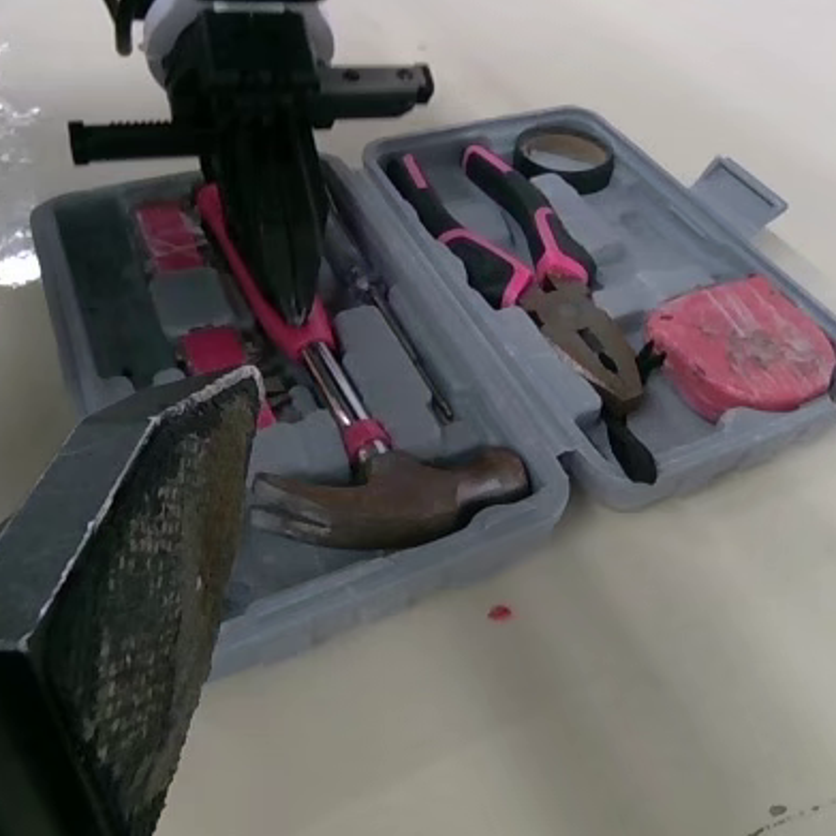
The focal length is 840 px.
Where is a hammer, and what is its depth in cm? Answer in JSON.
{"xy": [405, 503], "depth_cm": 22.8}
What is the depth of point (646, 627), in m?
0.220
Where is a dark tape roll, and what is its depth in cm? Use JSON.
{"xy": [565, 150], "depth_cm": 37.6}
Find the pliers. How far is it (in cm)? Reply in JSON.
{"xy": [550, 289], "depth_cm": 30.5}
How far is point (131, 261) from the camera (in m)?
0.304
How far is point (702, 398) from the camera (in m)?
0.269
